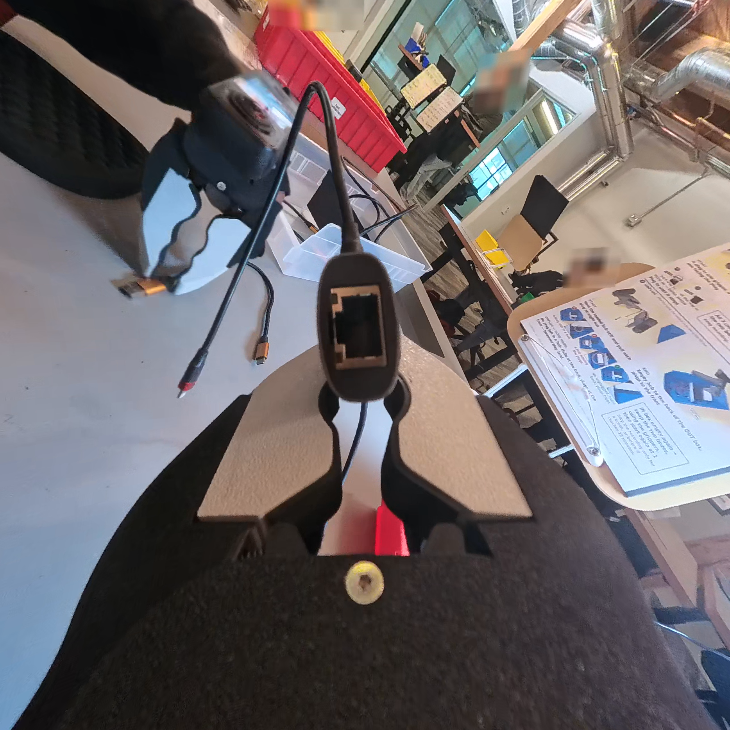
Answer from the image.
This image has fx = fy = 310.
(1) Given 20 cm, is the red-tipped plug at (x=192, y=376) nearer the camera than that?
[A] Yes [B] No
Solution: [B]
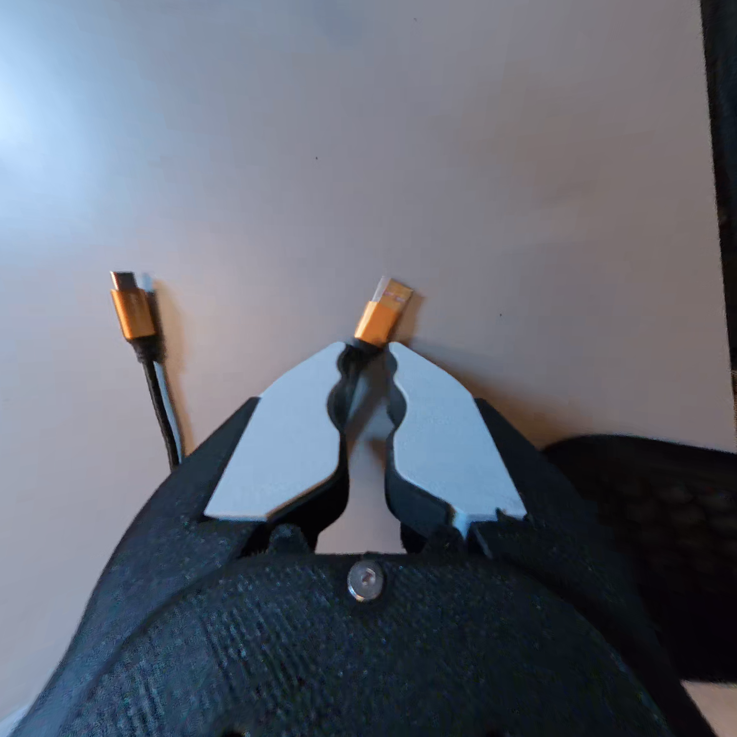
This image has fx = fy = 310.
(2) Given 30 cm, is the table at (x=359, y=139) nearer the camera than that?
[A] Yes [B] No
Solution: [A]
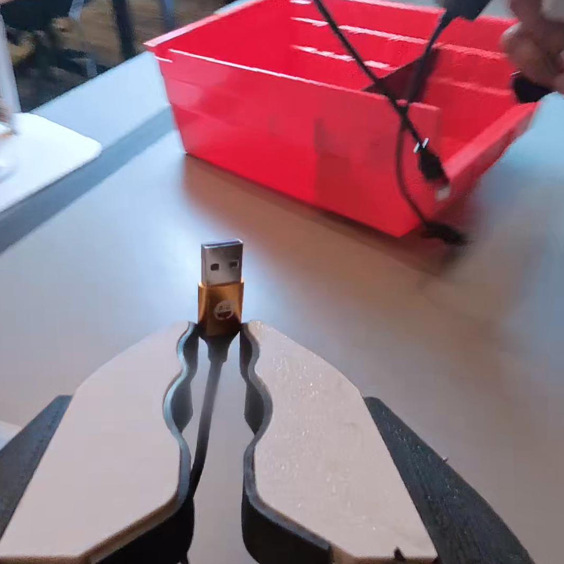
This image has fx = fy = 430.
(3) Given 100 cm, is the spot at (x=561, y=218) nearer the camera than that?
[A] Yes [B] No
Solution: [A]
